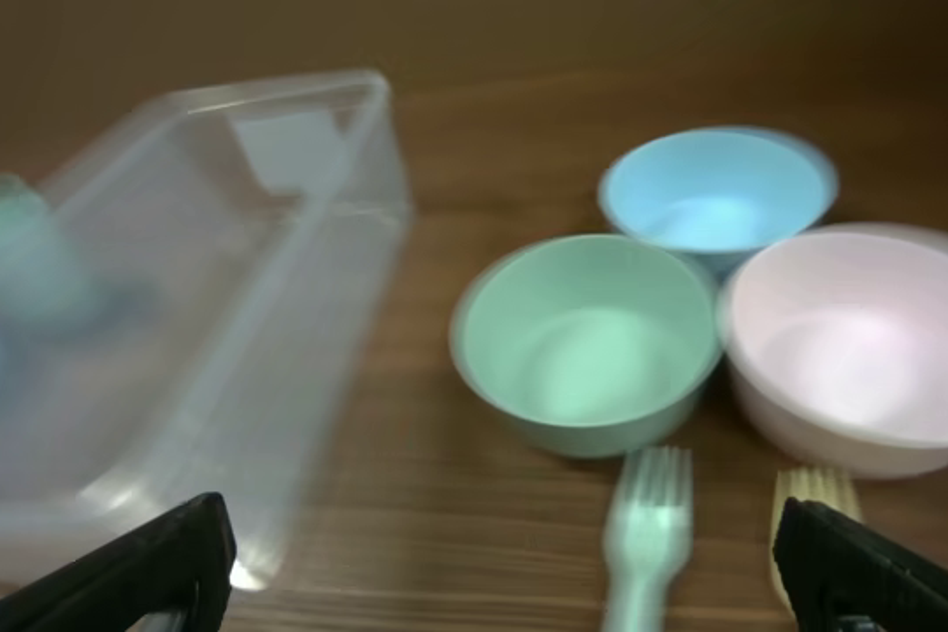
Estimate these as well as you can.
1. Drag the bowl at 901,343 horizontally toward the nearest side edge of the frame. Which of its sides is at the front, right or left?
right
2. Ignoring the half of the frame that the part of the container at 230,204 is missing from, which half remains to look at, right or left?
left
